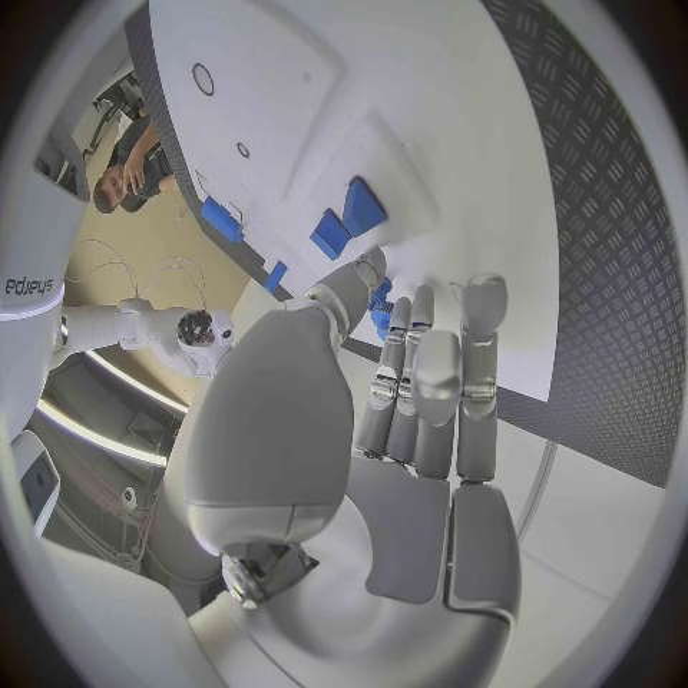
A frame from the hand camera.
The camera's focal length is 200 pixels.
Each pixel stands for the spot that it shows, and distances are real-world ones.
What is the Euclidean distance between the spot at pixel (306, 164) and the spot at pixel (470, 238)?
10.0 centimeters.
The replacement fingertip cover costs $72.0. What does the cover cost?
$72.0
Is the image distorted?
Yes, it has a strong fisheye curve with dark, rounded corners.
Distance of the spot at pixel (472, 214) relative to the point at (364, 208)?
4.9 centimeters.
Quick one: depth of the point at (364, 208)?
8.3 centimeters.
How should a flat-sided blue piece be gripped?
Pinch it gently between the thumb and a fingertip on opposite sides.
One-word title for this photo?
Robotics
